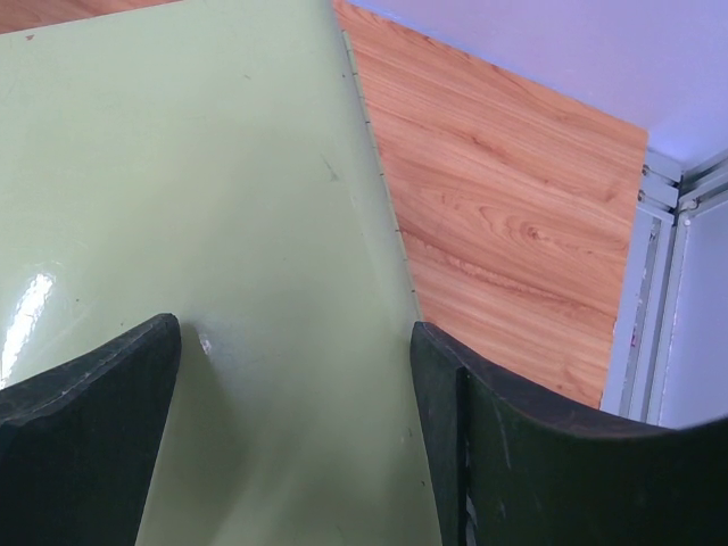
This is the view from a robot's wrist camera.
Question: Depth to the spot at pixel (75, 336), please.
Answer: 14.5 cm.

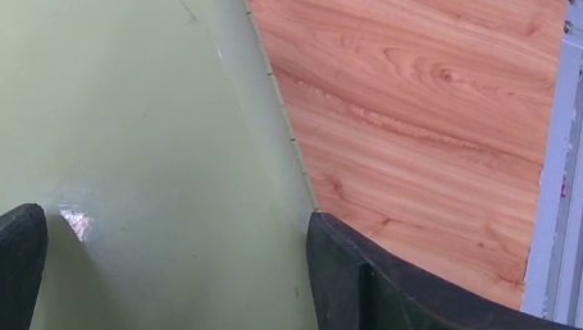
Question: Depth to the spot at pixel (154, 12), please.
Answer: 16.3 cm.

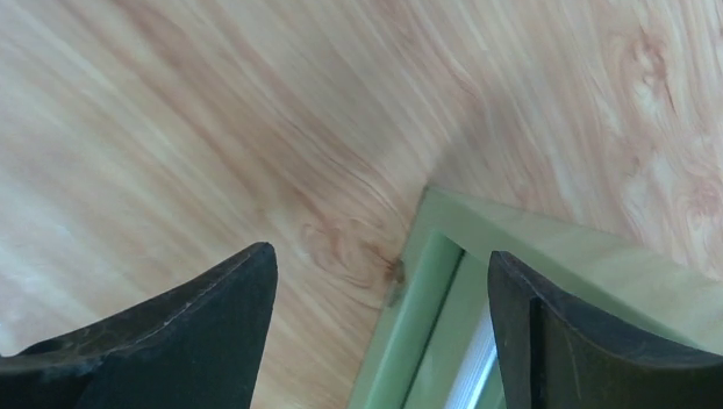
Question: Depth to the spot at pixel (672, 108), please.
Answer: 27.4 cm.

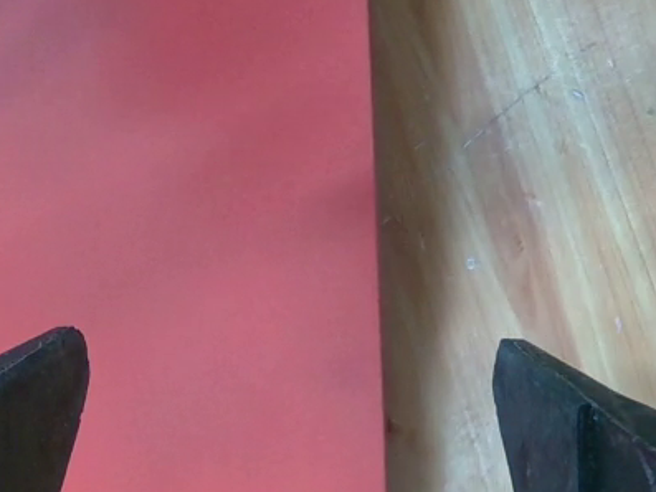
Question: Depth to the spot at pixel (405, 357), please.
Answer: 22.9 cm.

